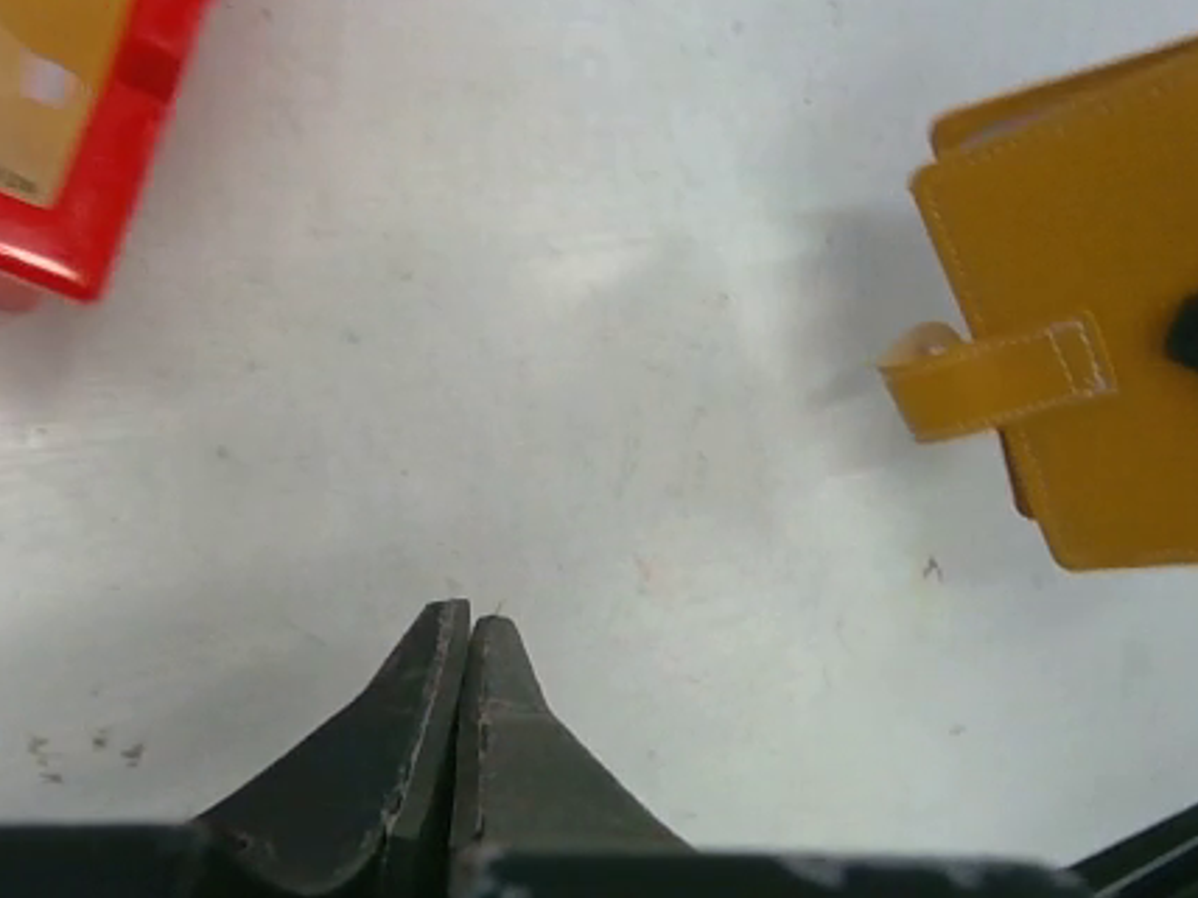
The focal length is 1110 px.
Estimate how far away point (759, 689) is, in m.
0.299
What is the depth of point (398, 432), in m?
0.256
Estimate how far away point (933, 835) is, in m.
0.326
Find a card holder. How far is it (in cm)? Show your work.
Position in the image: (1087, 200)
Edge pixels: (1078, 74), (1166, 561)
Size in the image = sqrt((1166 - 1078)^2 + (561 - 74)^2) = 495 px
Actual size: about 10.7 cm
Distance = focal length * actual size / size in the image = 1110 * 10.7 / 495 = 24.0 cm
